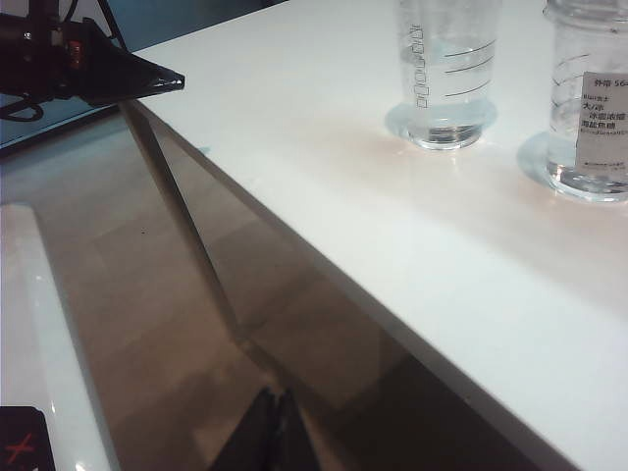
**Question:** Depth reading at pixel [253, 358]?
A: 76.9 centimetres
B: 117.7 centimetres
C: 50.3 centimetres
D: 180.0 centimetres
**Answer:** B

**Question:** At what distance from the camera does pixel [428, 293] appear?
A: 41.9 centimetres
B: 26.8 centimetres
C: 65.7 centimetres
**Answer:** B

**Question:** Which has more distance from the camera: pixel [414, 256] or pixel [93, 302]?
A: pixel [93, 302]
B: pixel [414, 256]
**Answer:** A

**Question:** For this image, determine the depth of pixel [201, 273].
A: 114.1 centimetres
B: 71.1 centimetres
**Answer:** A

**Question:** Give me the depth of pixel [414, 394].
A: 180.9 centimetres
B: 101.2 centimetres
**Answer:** B

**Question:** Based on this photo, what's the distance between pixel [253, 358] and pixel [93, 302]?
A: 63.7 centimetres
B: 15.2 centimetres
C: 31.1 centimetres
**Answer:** A

